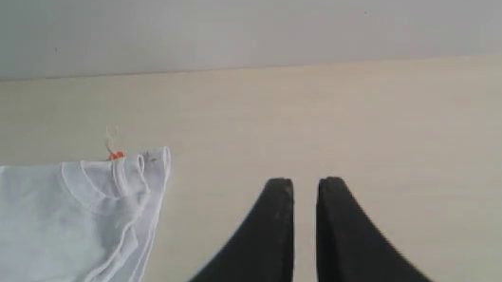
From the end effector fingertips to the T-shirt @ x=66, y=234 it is 0.38 m.
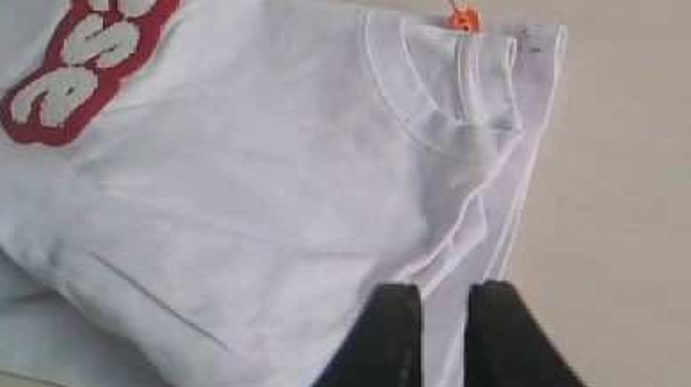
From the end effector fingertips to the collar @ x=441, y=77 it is 0.32 m.
